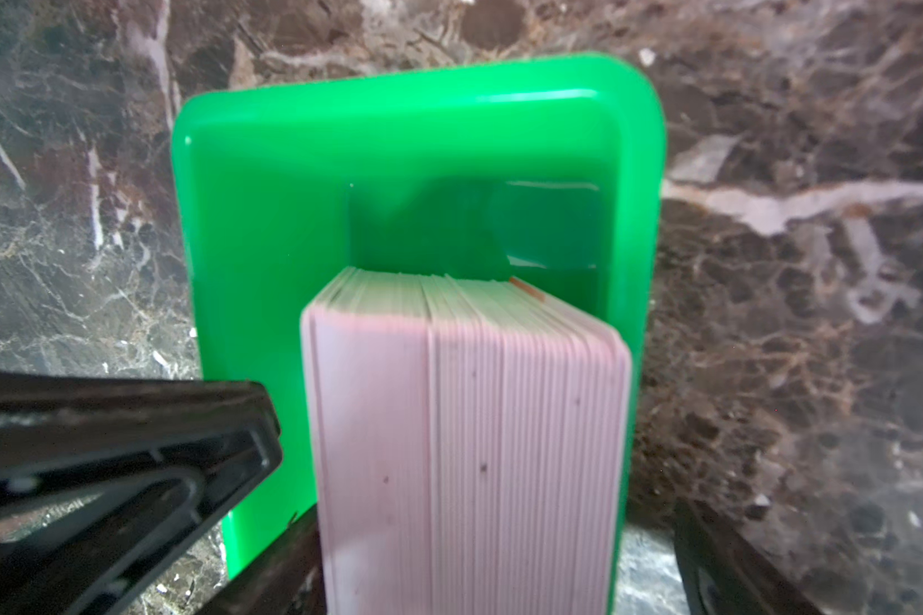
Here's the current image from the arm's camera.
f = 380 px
lateral correction for the green tray at (427, 191) (cm) = 2.3 left
vertical fingertip jog to the green tray at (427, 191) in wrist frame (cm) = 6.8 up
the green tray at (427, 191) forward separation from the gripper tips along the tool axis (cm) = 4.3
